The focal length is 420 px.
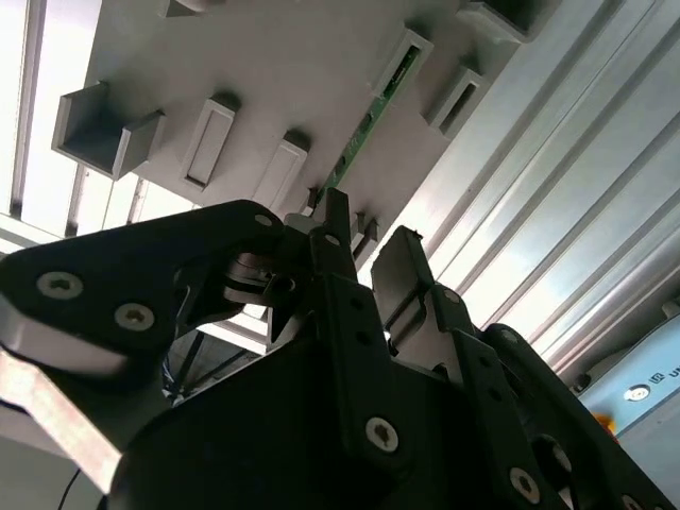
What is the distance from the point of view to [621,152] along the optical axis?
0.26m

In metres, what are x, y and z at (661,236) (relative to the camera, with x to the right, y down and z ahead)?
(0.222, -0.011, 0.286)

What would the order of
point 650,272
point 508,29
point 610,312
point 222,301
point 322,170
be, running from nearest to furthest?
point 222,301 → point 508,29 → point 322,170 → point 650,272 → point 610,312

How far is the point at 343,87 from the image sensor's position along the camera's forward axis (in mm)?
241

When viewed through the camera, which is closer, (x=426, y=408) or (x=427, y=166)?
(x=426, y=408)

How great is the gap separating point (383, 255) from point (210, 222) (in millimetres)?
72

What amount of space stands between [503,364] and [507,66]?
18.9 centimetres

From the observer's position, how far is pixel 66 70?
0.25m

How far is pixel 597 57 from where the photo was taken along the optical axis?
232mm

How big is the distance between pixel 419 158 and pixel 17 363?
0.761 ft

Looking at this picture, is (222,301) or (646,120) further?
(646,120)

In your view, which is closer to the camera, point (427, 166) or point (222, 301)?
point (222, 301)

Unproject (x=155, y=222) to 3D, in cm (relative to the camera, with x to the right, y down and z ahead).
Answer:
(-4.0, -0.6, 9.3)

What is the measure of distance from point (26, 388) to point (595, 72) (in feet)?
0.94

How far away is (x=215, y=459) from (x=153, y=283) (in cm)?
3.5

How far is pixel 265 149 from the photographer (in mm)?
261

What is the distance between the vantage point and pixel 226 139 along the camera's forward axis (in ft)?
0.84

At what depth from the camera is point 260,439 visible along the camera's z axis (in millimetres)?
64

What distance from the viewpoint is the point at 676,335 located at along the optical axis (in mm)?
284

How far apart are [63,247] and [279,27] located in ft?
0.64

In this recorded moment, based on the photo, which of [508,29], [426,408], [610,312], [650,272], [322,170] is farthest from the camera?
[610,312]

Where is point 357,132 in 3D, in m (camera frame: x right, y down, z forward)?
(0.011, -0.071, 0.250)

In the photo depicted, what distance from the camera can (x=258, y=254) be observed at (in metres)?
0.11
